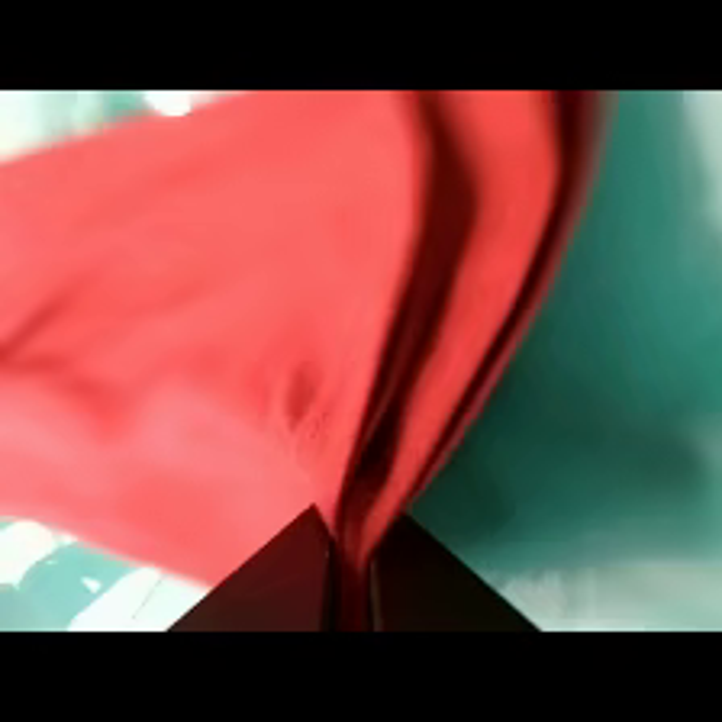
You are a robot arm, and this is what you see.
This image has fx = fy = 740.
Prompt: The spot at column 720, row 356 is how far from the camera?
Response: 5.7 inches

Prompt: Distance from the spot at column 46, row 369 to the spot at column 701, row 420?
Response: 7.3 inches

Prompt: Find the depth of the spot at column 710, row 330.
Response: 5.6 inches

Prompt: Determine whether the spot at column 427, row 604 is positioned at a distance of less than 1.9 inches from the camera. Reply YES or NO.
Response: NO

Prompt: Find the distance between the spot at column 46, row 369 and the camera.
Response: 9.3 inches

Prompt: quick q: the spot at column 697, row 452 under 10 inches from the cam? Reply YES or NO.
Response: YES

